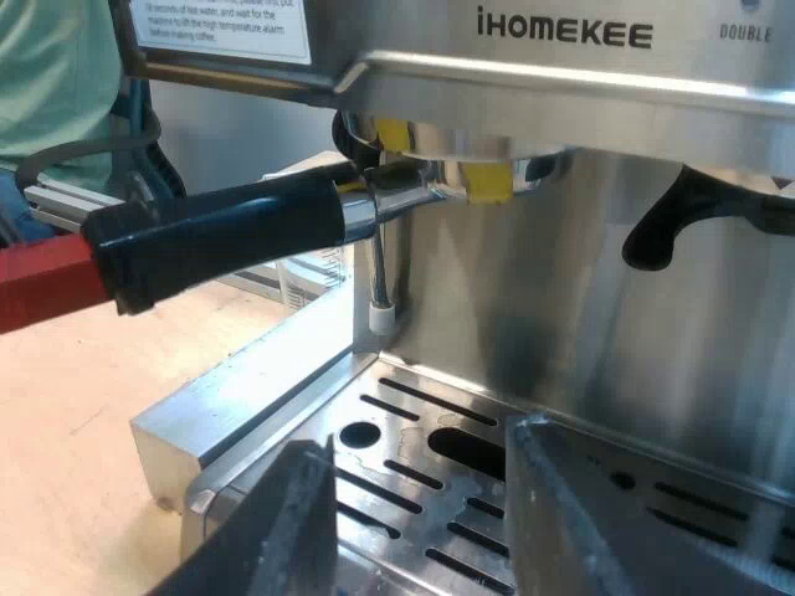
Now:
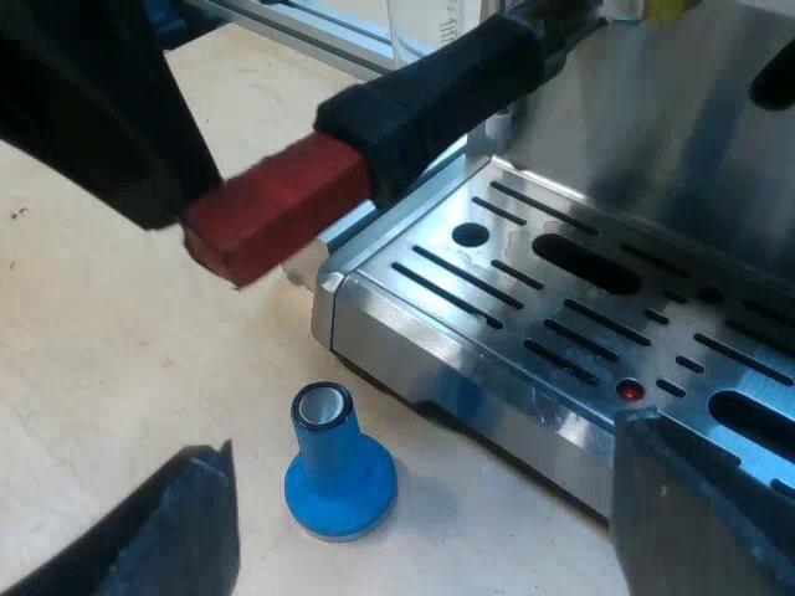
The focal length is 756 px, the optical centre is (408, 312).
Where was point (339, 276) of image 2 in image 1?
[210, 494]
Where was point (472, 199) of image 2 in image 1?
[360, 397]
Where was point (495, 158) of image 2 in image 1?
[383, 354]
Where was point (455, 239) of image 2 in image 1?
[343, 440]
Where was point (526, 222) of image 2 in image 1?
[419, 417]
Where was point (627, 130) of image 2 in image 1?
[513, 315]
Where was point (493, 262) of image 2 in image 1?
[386, 463]
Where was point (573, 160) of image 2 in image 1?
[462, 350]
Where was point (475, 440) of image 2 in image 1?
out of view
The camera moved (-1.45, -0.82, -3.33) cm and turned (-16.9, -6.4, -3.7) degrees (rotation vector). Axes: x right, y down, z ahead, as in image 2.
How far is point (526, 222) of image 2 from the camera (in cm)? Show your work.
Match in image 1: (419, 417)
Lens distortion: small
With the camera's turn undone = (419, 417) rotated by (16.9, 6.4, 3.7) degrees = (505, 196)
Shift in y = 196 - 222 = -26 px
Pixels from centre = 196 - 312 = -116 px
Depth = (focal length * move down - pixels from centre * move ahead) / shift = (756 * (-0.82) - (-116) * (-3.33)) / (-26) = (-619.92 - 386.28) / (-26) = -1006.2 / (-26) = 38.7 cm
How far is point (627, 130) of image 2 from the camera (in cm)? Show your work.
Match in image 1: (513, 315)
Lens distortion: small
With the camera's turn undone = (513, 315) rotated by (16.9, 6.4, 3.7) degrees = (615, 93)
Shift in y = 93 - 130 = -37 px
Pixels from centre = 93 - 312 = -219 px
Depth = (focal length * move down - pixels from centre * move ahead) / shift = (756 * (-0.82) - (-219) * (-3.33)) / (-37) = (-619.92 - 729.27) / (-37) = -1349.19 / (-37) = 36.5 cm
